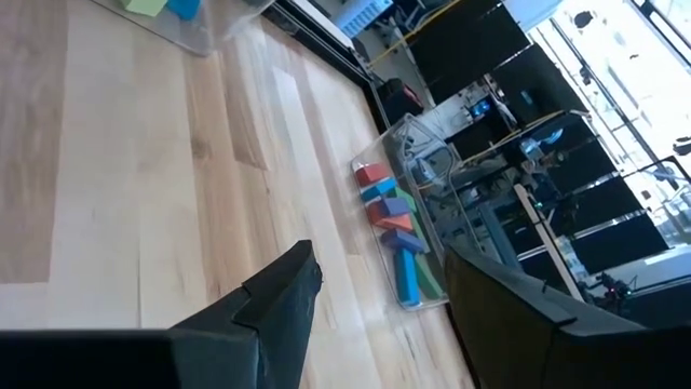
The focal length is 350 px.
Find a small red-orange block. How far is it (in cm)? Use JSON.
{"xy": [370, 173], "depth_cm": 51.2}
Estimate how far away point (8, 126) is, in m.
0.192
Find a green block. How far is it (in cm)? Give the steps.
Position in the image: (428, 284)
Opposite edges: (415, 259), (436, 299)
Span in pixels = sqrt((436 - 415)**2 + (299 - 259)**2) = 45 px
True span ~ 6.9 cm
Distance = focal length * true span / span in pixels = 350 * 6.9 / 45 = 53.7 cm
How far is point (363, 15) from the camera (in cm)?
198.5
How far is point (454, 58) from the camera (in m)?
4.534
